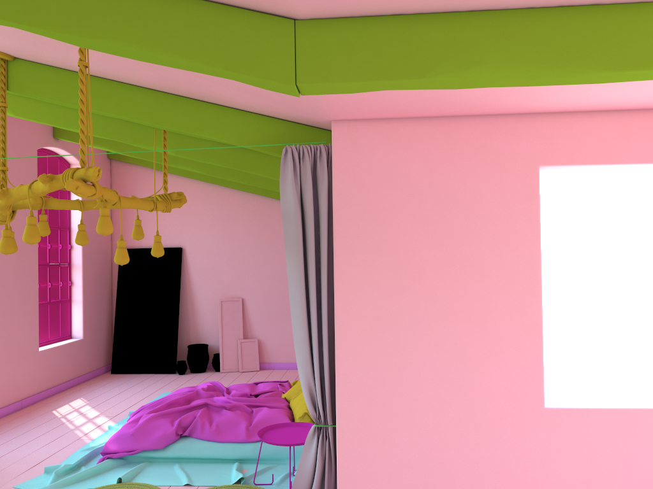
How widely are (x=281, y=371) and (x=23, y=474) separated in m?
5.04

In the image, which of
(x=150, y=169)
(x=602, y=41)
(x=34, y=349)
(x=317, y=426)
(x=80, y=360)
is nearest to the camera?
(x=602, y=41)

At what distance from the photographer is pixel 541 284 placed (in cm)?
384

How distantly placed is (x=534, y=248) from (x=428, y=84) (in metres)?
1.96

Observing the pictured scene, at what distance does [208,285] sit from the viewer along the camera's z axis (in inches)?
401

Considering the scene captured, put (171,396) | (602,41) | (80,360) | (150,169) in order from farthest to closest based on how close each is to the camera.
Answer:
1. (150,169)
2. (80,360)
3. (171,396)
4. (602,41)

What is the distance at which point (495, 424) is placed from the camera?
152 inches

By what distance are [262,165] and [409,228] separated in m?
2.90

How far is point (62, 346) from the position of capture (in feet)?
28.4

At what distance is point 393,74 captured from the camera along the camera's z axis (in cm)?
225

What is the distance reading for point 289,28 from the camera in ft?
7.51

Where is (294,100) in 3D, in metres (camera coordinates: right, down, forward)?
(-0.21, -0.98, 3.67)

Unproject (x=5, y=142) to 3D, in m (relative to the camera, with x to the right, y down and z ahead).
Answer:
(-2.56, -0.86, 4.51)

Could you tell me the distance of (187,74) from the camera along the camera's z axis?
3.66 m

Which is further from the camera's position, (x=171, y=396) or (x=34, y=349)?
(x=34, y=349)

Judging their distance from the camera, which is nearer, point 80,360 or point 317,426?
point 317,426

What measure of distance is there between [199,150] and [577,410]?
4651mm

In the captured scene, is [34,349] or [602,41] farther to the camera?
[34,349]

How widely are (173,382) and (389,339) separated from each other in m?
6.09

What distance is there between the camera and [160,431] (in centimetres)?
554

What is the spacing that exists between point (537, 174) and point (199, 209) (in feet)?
24.2

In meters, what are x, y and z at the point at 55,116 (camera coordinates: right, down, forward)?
(-3.15, -1.57, 6.59)

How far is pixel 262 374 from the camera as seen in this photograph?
31.6 ft
